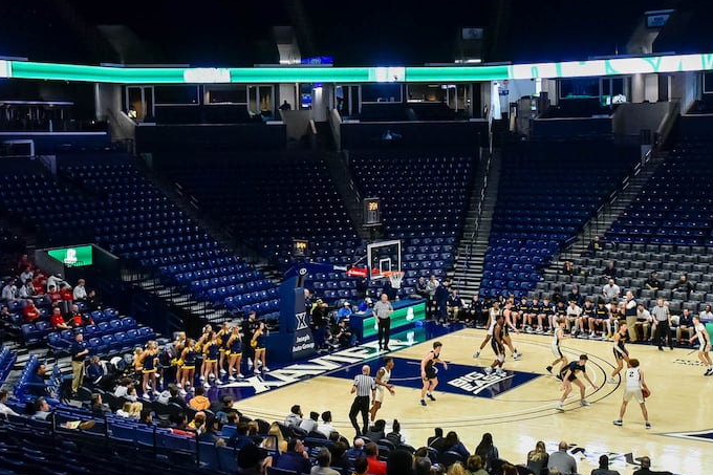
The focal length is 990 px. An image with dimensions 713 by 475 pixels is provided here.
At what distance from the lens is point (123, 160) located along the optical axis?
122 ft

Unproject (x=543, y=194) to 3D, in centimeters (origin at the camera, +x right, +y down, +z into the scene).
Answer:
(704, -164, 3734)

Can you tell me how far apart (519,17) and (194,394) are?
2982 cm

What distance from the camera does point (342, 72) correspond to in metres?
41.2

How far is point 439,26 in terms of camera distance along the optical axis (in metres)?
44.1

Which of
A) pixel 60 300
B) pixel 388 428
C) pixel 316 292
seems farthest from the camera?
pixel 316 292

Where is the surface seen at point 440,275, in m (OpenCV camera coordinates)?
(2.85, 1.25, 33.63)

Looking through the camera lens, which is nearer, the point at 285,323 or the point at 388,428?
the point at 388,428

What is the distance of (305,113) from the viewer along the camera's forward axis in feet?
139

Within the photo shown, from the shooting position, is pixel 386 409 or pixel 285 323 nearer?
pixel 386 409

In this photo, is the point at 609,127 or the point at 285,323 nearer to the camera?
the point at 285,323

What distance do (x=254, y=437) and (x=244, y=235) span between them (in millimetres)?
21341

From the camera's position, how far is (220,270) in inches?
1193

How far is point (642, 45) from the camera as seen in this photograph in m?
40.7

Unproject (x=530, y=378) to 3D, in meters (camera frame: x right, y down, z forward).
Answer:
(4.10, 3.30, 23.70)

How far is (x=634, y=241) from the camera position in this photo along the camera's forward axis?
3283 centimetres

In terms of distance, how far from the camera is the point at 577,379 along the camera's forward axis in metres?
21.3

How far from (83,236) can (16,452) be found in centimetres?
2068

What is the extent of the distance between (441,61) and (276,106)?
24.7ft

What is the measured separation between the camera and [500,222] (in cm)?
3644

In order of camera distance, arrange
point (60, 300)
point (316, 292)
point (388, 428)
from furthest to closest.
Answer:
point (316, 292)
point (60, 300)
point (388, 428)

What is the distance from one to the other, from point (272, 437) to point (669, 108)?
30.5m

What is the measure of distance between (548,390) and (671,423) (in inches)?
144
